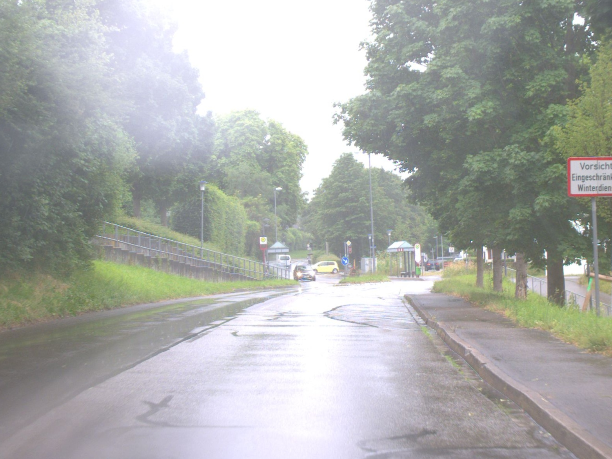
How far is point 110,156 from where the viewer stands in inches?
1277

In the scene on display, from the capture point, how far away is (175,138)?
52712mm

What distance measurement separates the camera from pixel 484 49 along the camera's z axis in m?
30.1

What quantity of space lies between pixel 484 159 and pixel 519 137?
1.65 meters

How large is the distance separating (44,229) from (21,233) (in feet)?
9.95

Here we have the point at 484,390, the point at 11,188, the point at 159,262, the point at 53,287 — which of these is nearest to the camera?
the point at 484,390

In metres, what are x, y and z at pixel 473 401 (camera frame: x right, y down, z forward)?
(1.42, 1.45, 11.38)

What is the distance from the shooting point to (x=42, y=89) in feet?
79.9

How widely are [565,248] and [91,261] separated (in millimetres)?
11170

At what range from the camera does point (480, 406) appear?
36.9 ft

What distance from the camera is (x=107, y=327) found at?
30187 mm

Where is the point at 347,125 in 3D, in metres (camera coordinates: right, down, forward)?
(1.05, -2.66, 34.56)

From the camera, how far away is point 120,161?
1284 inches

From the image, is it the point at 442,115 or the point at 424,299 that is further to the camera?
the point at 424,299

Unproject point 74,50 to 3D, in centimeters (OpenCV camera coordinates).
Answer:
(-415, -318, 2397)

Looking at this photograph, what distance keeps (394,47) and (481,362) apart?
65.1 feet

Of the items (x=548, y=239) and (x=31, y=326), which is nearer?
(x=31, y=326)

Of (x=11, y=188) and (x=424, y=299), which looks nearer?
(x=11, y=188)

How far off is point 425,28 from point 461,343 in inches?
562

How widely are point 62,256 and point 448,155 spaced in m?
9.09

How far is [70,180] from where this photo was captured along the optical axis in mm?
28033

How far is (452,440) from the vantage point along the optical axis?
932 centimetres

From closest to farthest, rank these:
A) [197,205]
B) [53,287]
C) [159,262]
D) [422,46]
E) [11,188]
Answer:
[11,188]
[53,287]
[422,46]
[159,262]
[197,205]
